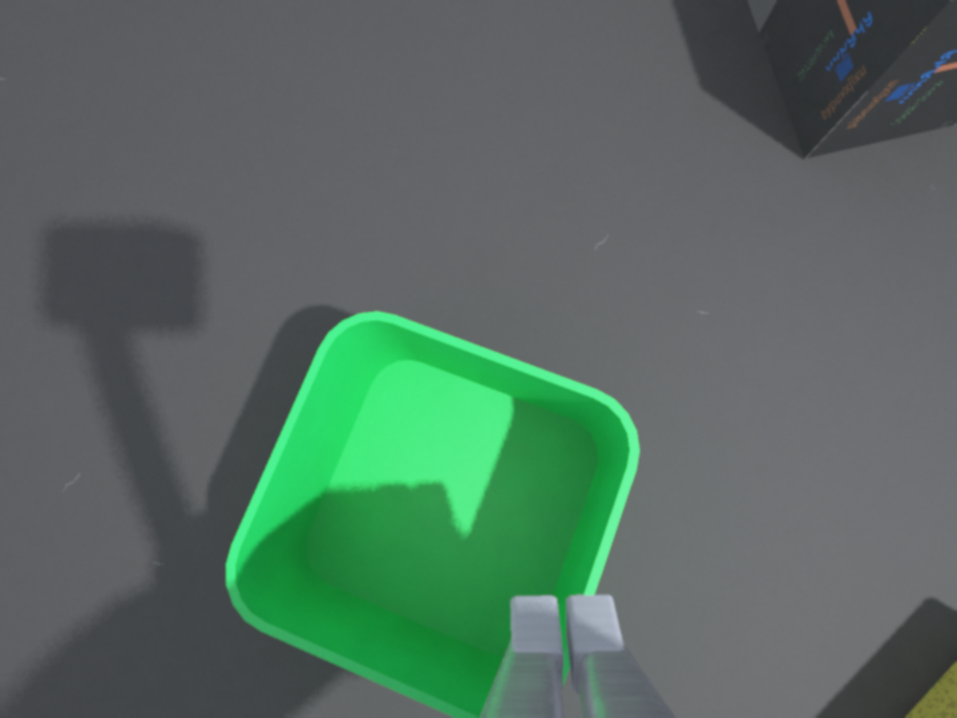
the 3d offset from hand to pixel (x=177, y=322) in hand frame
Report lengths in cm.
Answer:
left: 13.7 centimetres, up: 2.3 centimetres, forward: 11.8 centimetres
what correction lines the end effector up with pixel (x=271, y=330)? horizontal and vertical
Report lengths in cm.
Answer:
left: 9.9 centimetres, up: 2.1 centimetres
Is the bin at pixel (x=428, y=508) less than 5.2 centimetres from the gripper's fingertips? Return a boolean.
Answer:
false
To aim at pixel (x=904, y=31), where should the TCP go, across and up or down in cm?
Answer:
right: 10.1 centimetres, up: 12.0 centimetres
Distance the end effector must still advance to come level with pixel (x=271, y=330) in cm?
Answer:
11.6 centimetres
